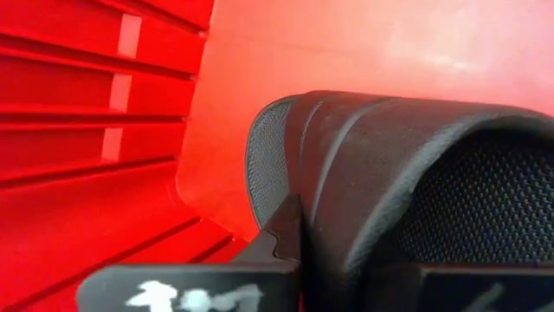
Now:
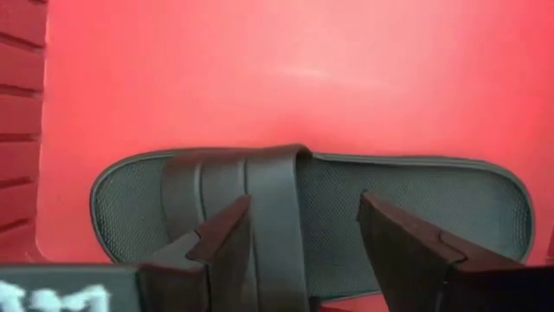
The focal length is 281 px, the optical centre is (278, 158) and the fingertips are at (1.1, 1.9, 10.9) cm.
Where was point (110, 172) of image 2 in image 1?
[262, 114]
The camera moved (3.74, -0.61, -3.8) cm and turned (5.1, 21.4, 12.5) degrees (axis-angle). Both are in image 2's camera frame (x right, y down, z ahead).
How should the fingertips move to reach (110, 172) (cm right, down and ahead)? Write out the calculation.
In image 1: (262, 114)
Lens distortion: small, but the point shifts too little to triangulate reliably
Depth by eye ~ 18.4 cm
Right of the camera = (x - centre x) * depth / focal length = (110 - 278) * 18.4 / 281 = -11.0 cm
Down from the camera = (y - centre y) * depth / focal length = (172 - 158) * 18.4 / 281 = 0.9 cm
Offset = (right, down, depth) - fingertips = (-11.0, 0.9, 18.4) - (1.1, 1.9, 10.9) = (-12.1, -1.0, 7.5) cm
Would closing now pinch that exact spot? no
